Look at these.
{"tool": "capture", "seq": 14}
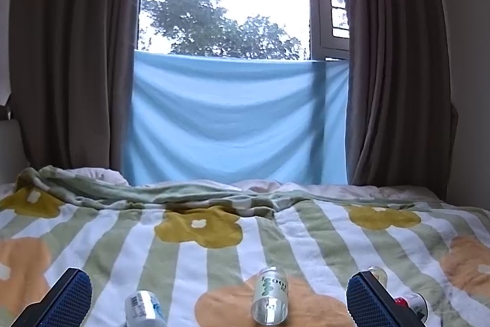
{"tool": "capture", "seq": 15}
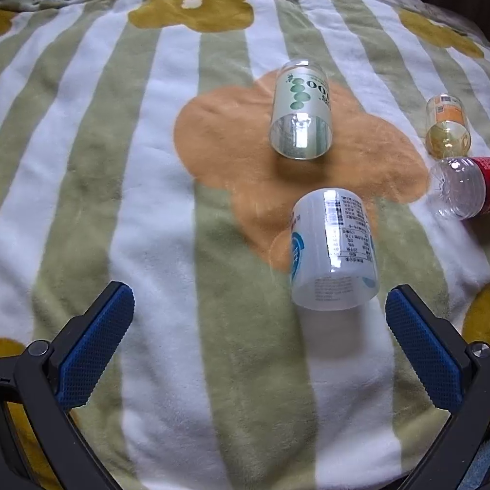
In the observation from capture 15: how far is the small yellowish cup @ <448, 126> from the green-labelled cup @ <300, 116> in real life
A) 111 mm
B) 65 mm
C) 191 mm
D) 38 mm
C
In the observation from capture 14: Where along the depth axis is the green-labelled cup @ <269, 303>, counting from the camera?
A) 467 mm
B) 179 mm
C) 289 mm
A
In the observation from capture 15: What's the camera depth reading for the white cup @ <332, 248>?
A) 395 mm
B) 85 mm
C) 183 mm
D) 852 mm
C
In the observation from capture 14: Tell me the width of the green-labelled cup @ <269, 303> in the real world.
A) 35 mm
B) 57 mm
B
